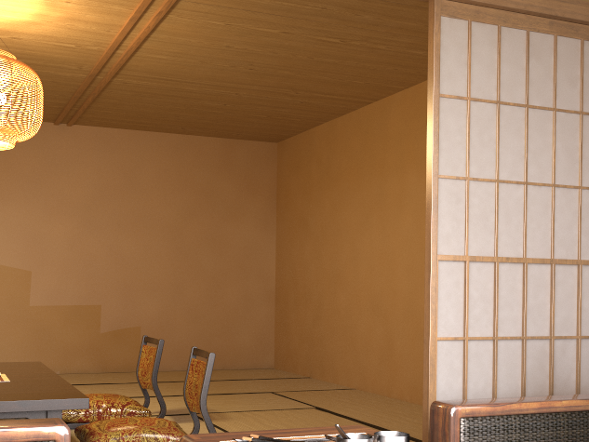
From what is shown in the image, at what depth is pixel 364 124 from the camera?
290 inches

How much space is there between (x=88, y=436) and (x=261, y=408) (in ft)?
6.96

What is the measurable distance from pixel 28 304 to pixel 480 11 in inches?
241

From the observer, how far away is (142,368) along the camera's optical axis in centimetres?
552

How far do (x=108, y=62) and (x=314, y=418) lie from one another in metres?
2.95

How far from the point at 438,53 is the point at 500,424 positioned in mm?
1340

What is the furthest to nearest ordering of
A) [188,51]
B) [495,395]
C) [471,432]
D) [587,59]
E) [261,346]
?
[261,346] → [188,51] → [587,59] → [495,395] → [471,432]

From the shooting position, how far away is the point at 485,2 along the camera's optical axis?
3109 millimetres

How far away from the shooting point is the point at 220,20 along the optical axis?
202 inches

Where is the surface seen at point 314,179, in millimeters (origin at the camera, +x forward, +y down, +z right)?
(8292, -413, 194)

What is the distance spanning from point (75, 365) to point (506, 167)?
536 cm

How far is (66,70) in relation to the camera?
6307mm

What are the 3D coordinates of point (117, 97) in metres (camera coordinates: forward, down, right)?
(7.16, -1.05, -1.51)

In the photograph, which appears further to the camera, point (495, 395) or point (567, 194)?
point (567, 194)

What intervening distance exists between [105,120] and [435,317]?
19.2 ft

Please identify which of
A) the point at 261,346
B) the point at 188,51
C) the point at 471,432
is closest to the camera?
the point at 471,432

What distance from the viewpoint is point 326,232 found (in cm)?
797

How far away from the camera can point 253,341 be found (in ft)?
29.4

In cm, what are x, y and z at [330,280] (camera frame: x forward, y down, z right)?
(783, 57, 34)

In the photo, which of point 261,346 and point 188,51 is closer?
point 188,51

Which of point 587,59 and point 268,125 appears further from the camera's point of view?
point 268,125

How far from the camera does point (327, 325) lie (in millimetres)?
7836

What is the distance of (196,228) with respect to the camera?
8797 millimetres
